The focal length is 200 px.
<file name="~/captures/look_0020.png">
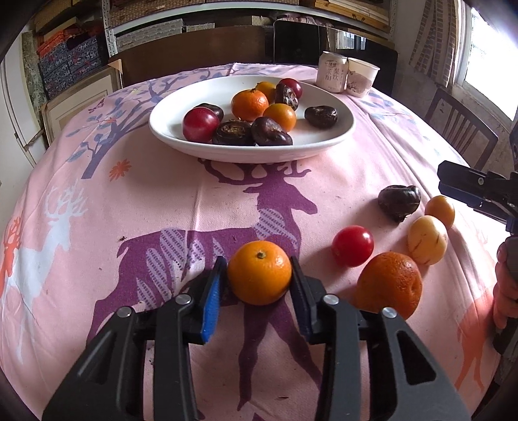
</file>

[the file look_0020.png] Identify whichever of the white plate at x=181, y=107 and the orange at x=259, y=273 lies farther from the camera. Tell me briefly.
the white plate
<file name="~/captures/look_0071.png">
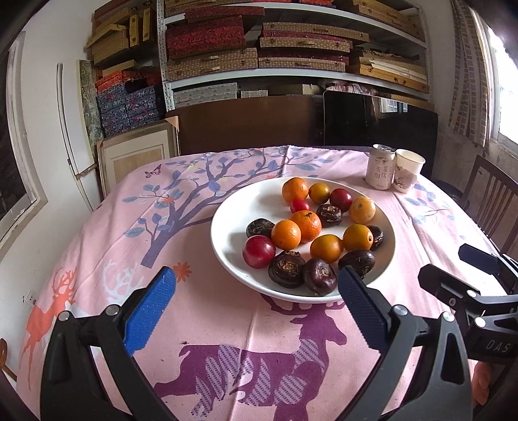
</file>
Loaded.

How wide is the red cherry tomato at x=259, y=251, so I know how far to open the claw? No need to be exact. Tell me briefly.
About 36mm, judging by the image.
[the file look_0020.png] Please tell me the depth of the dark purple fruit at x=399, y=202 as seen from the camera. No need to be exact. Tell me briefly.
I'd say 131mm.
